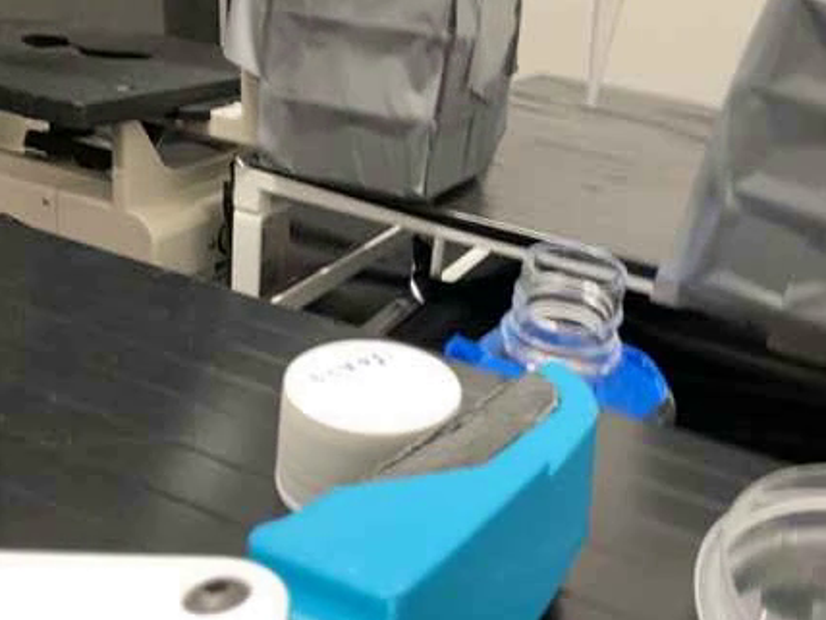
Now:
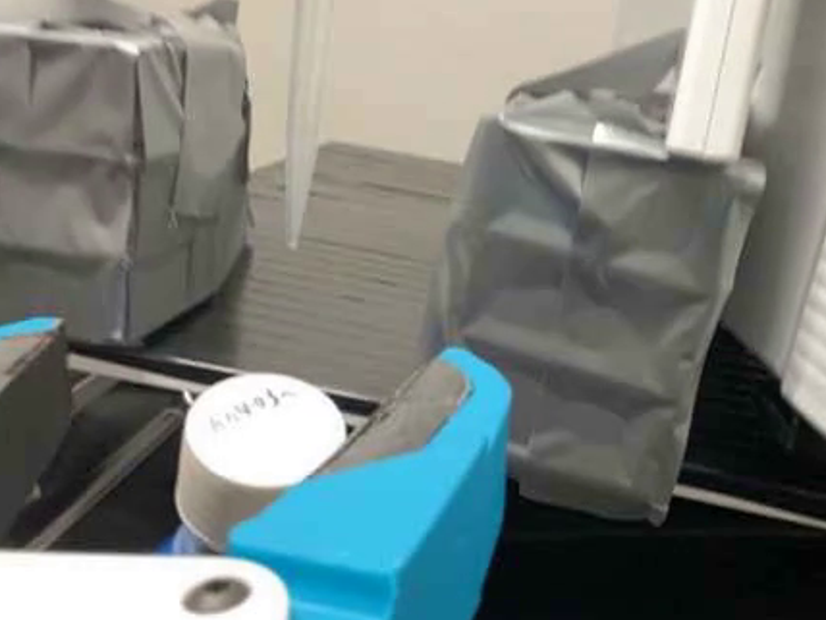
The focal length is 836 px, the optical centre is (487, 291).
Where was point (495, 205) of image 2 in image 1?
[780, 67]
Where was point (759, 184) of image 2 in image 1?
out of view
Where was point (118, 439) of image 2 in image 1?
[362, 316]
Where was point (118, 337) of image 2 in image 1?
[420, 192]
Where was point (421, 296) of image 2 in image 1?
[653, 191]
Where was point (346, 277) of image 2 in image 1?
[582, 172]
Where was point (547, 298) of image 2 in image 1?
[821, 155]
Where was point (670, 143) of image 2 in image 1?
out of view
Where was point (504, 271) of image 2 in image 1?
[782, 129]
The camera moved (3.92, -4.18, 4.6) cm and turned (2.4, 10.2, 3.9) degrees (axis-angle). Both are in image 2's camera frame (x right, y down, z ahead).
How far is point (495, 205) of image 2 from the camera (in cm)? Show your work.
In image 1: (780, 67)
Lens distortion: small
Without the rotation = (780, 67) rotated by (-2.4, -10.2, -3.9) degrees = (605, 99)
Disparity in x = 605 - 495 = 110 px
Pixels from centre = 605 - 487 = 118 px
Depth = (focal length * move right - pixels from centre * move ahead) / disparity = (836 * 3.92 - 118 * 4.6) / 110 = (3277.12 - 542.8) / 110 = 2734.32 / 110 = 24.9 cm
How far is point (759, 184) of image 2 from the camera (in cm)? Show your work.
In image 1: out of view, so can't triangulate
Estimated depth ≈ 24.0 cm
